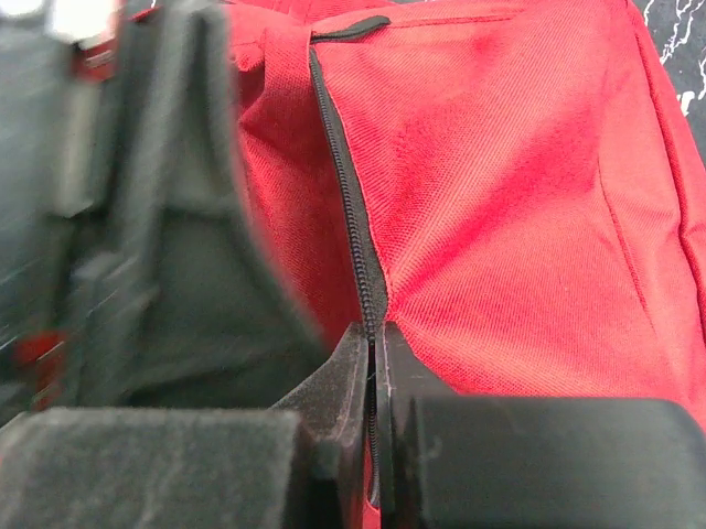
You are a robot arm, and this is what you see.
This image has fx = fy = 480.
Need the farther of the surface at [618, 44] and the red fabric @ [531, 219] from the camera.
The surface at [618, 44].
Range to the surface at [692, 63]? No need to be exact.
The surface at [692, 63] sits about 0.34 meters away.
Distance, the surface at [618, 44] to the red fabric @ [531, 219]? No need to be exact.
I'd say 0.13 meters.
Estimate depth: the surface at [266, 53]. No need to be exact.
0.18 meters.
Depth to the surface at [61, 173], please. No need to be exact.
Around 0.09 meters.
I'd like to know which is nearer the camera: the surface at [447, 450] or the surface at [545, 152].
That would be the surface at [447, 450].
